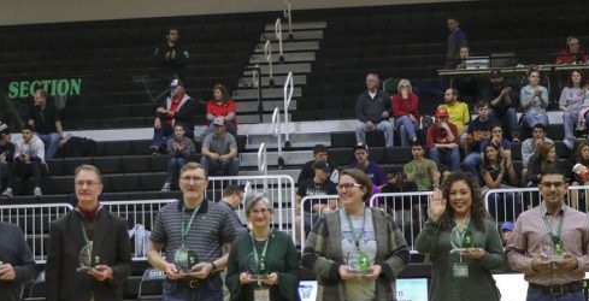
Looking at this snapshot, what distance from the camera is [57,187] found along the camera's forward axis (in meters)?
18.6

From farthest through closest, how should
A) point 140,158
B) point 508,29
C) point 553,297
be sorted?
point 508,29
point 140,158
point 553,297

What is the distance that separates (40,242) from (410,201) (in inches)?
192

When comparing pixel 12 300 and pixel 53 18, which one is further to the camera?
pixel 53 18

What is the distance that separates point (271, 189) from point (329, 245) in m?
8.93

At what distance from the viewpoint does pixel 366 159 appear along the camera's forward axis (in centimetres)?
1600

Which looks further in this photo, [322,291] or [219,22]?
[219,22]

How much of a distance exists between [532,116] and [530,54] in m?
2.60

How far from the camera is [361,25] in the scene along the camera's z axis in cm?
2405

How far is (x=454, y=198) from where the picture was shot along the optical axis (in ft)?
25.9

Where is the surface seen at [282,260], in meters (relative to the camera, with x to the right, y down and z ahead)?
(-0.08, 0.69, 7.87)

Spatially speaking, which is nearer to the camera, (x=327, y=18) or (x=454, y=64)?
(x=454, y=64)

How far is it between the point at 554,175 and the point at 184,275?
2.41 meters

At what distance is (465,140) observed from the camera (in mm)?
17306

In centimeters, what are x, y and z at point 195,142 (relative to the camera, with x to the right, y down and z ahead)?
(-146, -11, 1858)

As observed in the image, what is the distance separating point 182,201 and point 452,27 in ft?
43.7

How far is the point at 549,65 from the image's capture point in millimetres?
19196

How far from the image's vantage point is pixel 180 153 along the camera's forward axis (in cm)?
1791

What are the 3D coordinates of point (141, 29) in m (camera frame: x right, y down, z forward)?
(-3.05, -2.41, 25.13)

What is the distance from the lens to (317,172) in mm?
15858

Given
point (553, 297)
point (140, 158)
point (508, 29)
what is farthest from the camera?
point (508, 29)

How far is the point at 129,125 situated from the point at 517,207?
7867mm

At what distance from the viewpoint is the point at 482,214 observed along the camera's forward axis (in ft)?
26.0
